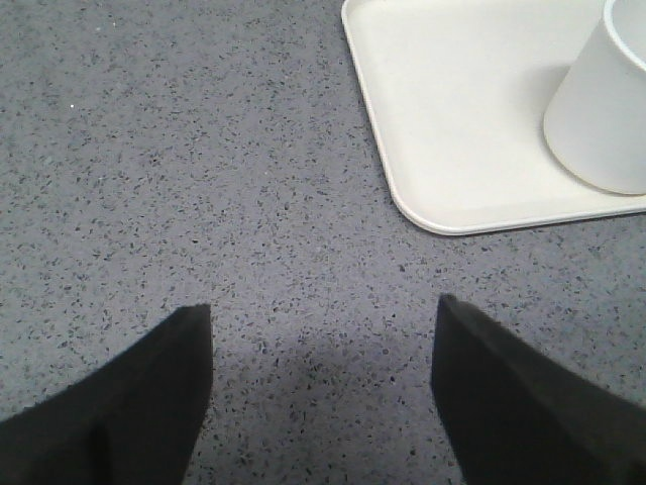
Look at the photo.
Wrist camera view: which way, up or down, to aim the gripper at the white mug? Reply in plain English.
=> From the wrist cam's viewpoint, getting the tool on the white mug means going up.
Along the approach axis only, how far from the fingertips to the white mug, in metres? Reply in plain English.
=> The along-axis distance from the fingertips to the white mug works out to 0.173 metres.
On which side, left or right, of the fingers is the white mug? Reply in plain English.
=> Horizontally, the white mug is offset from the gripper to the right.
